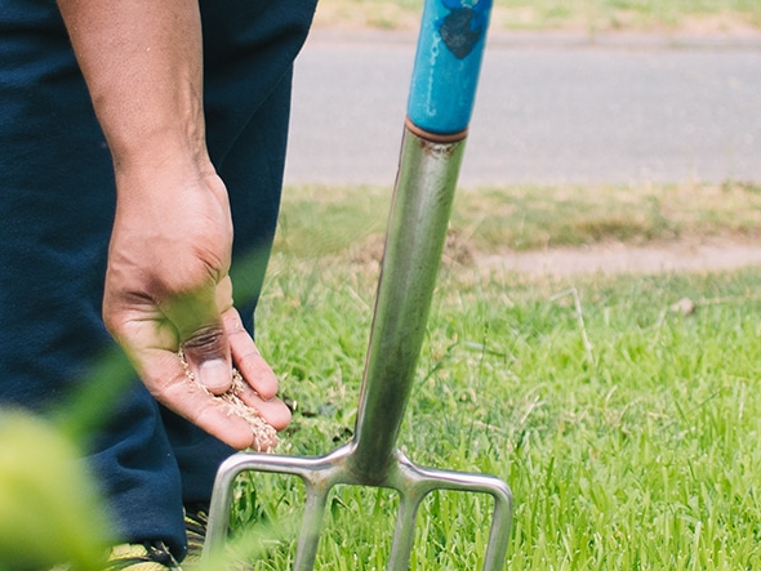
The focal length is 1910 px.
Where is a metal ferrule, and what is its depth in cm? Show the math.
Position in the image: (405, 294)
Edges: (369, 477), (435, 142)
Apparent size = √((435 − 369)² + (477 − 142)²) = 341 px
Physical size ≈ 19.5 cm
Depth = focal length × physical size / apparent size = 1910 × 19.5 / 341 = 109.2 cm
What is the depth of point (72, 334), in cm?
135.9
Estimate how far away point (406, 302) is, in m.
1.08
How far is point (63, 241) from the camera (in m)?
1.34
